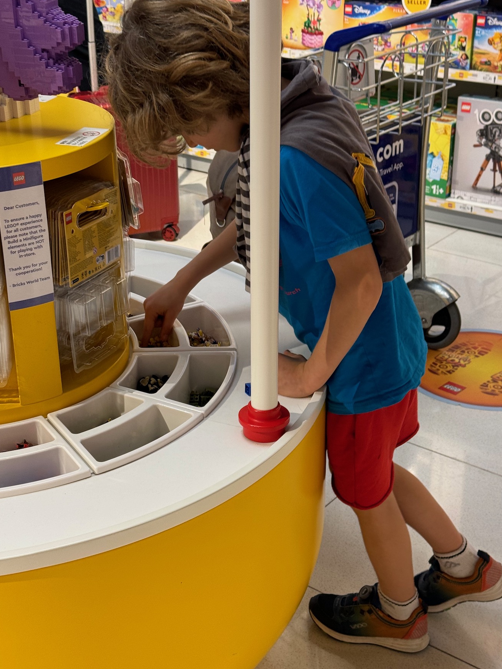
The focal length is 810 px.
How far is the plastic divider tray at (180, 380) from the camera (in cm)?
149.8
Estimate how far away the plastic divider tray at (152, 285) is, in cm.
180.0
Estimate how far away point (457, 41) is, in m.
3.646
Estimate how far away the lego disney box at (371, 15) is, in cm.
380.7
